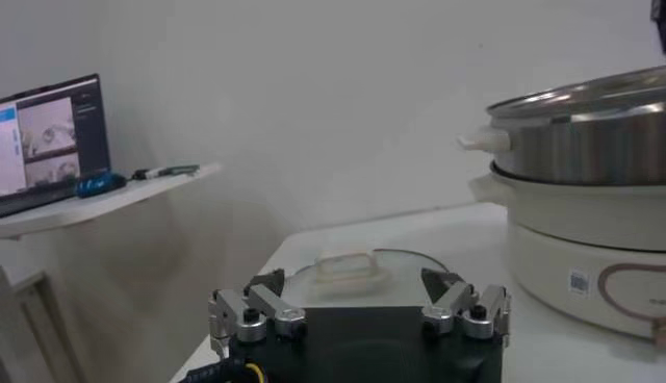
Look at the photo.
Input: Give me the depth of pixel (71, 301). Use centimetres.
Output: 102.4
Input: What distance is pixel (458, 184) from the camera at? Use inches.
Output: 29.7
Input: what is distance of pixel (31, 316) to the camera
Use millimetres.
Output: 999
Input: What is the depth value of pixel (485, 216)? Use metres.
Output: 0.672
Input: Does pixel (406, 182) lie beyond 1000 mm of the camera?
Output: no
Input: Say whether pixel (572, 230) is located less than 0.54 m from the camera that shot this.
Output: yes
